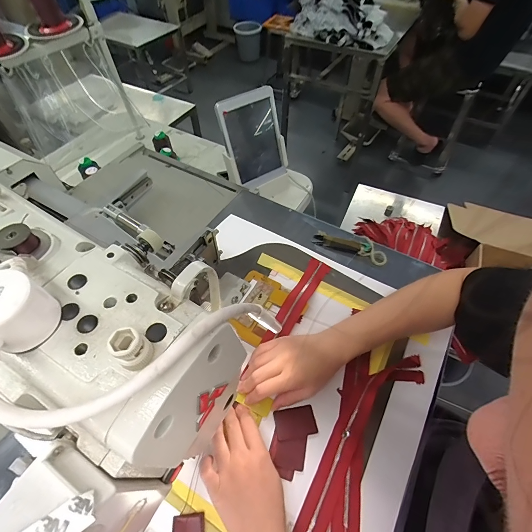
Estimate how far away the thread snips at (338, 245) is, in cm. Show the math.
Edges: (312, 239), (372, 248)
Physical size ~ 11.2 cm
Size in pixels = sqrt((372 - 312)**2 + (248 - 239)**2) = 61 px
Focal length ~ 300 px
Depth = focal length * physical size / size in pixels = 300 * 11.2 / 61 = 55.1 cm
